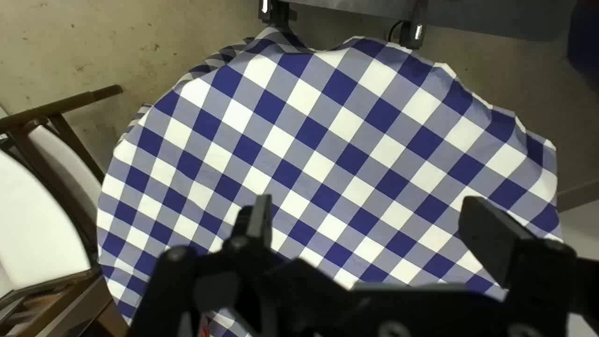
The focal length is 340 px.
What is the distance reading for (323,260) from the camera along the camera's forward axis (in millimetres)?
658

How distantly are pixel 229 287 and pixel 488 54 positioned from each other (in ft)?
4.706

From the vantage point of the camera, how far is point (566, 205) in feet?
4.671

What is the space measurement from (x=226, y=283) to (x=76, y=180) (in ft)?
3.923

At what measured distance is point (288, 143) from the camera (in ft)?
1.895

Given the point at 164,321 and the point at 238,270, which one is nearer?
the point at 164,321

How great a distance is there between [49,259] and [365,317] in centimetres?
127.5

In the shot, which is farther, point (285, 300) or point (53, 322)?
point (53, 322)

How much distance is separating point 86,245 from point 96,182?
0.195m

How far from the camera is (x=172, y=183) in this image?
645mm

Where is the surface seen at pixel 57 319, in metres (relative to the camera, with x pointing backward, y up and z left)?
(-1.050, -0.459, 0.740)

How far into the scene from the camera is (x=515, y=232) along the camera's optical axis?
0.127m

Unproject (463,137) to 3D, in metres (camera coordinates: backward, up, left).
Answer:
(-0.528, 0.049, -0.251)

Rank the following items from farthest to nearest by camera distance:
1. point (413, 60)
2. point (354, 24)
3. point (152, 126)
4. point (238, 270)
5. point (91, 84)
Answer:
point (91, 84)
point (354, 24)
point (152, 126)
point (413, 60)
point (238, 270)

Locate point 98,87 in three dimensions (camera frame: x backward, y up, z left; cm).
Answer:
(-150.8, 36.0, 88.3)

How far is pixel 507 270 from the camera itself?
5.01 inches

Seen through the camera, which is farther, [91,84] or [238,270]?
[91,84]

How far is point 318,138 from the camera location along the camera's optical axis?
1.856ft

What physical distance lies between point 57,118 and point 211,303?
1325 millimetres

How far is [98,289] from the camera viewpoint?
44.27 inches

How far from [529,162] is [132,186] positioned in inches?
27.16

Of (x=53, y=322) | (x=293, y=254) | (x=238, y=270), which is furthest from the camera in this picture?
(x=53, y=322)

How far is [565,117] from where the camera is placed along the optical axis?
1.315m
